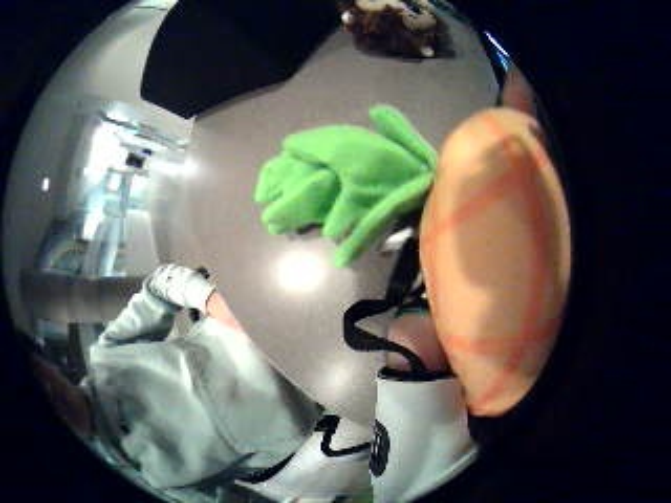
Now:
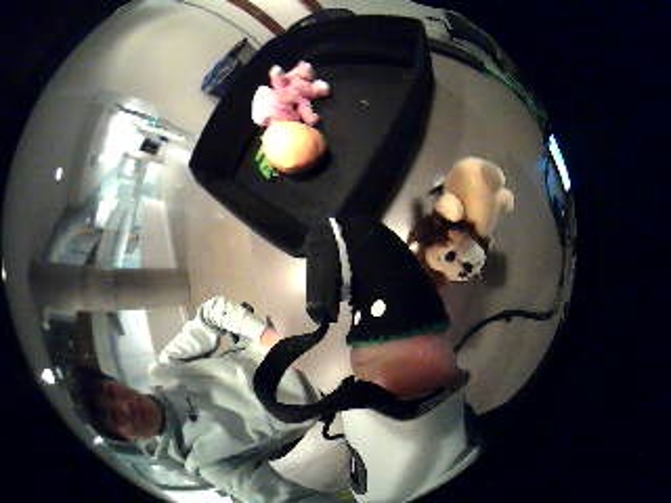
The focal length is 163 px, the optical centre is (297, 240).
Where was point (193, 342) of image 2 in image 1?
[135, 318]
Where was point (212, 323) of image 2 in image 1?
[158, 293]
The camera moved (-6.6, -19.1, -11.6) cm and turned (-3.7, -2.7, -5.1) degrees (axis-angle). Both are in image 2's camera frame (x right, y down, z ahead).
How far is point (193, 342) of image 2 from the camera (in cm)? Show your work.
In image 1: (135, 318)
Lens distortion: too large to triangulate
Depth ≈ 40.1 cm
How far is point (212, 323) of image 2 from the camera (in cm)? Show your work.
In image 1: (158, 293)
Lens distortion: too large to triangulate
Depth ≈ 45.3 cm
